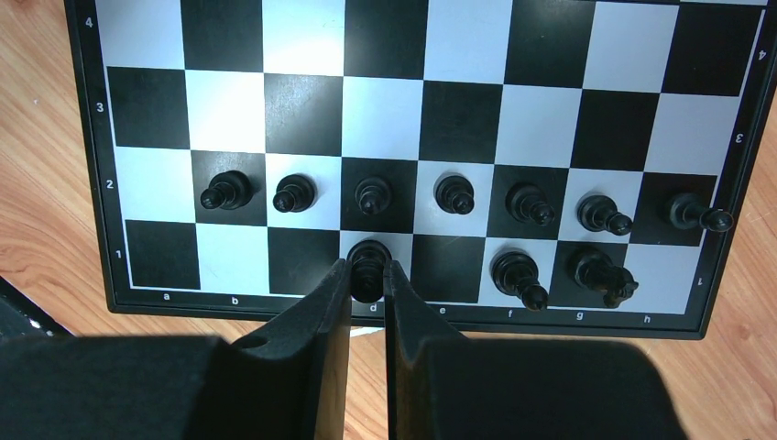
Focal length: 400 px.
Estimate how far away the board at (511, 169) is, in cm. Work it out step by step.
Real size ≈ 27.6 cm
Edges: (90, 169), (750, 169)
Size in the image = 750 − 90 = 660 px
Distance = focal length × real size ÷ size in the image = 400 × 27.6 ÷ 660 = 16.7 cm
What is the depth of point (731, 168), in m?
0.162
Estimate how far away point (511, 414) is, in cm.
3.0
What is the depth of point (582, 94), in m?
0.155
